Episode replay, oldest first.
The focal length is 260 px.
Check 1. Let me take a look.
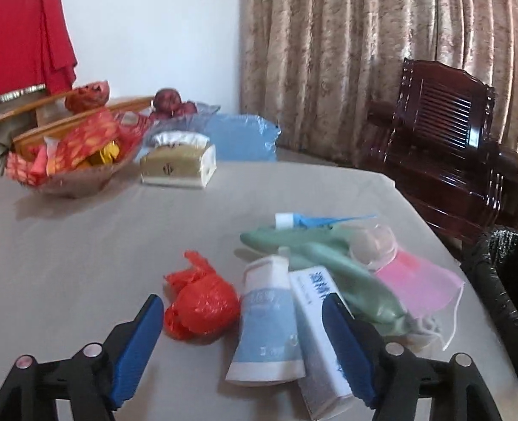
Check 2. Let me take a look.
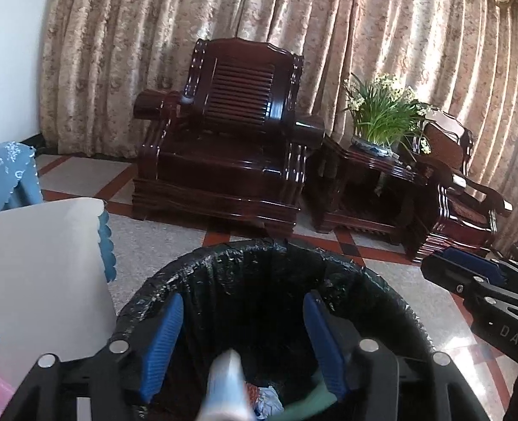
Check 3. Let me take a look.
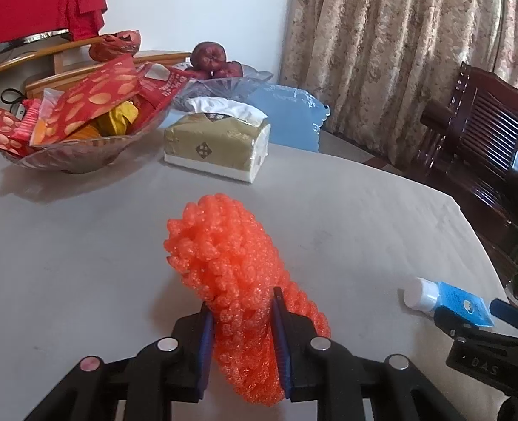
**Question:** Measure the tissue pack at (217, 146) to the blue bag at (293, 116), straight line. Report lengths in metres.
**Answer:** 0.382 m

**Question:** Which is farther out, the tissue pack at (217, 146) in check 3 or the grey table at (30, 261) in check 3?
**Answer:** the tissue pack

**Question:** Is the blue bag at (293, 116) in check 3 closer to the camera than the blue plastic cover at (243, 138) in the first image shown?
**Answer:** yes

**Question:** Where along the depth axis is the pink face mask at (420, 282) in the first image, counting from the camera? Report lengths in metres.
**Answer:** 0.186 m

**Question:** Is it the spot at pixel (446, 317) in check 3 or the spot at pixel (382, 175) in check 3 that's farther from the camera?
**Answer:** the spot at pixel (382, 175) in check 3

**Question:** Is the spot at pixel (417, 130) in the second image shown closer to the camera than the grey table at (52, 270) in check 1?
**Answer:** no

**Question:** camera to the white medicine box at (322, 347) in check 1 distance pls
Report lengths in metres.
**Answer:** 0.136 m

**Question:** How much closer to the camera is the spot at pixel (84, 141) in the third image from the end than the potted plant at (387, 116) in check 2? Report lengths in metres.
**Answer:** 0.883 m

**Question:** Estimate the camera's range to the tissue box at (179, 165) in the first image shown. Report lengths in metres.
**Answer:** 0.413 m

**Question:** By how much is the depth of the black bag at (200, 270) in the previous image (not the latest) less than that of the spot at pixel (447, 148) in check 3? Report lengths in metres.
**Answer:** 1.013 m

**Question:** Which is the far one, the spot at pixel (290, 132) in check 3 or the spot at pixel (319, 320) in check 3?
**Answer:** the spot at pixel (290, 132) in check 3

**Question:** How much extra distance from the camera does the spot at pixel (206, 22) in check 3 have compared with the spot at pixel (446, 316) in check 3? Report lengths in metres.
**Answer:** 1.328 m

